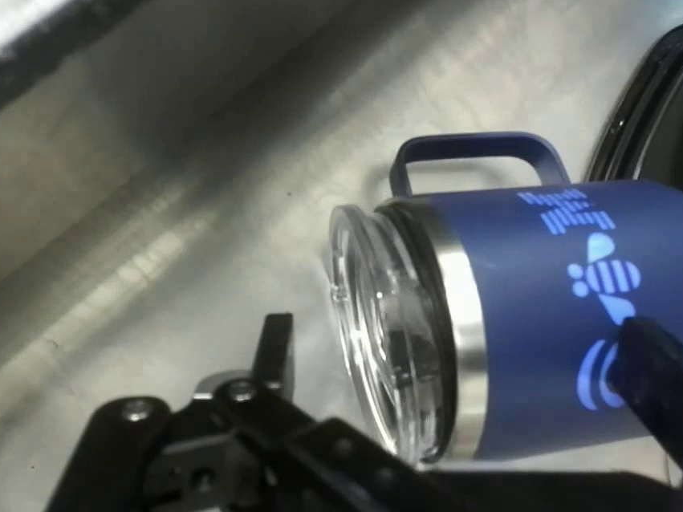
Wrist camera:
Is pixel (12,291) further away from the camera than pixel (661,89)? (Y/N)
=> N
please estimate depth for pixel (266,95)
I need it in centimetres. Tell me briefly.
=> Roughly 23.2 centimeters.
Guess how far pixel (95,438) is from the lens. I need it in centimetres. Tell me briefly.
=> Around 9.9 centimeters.
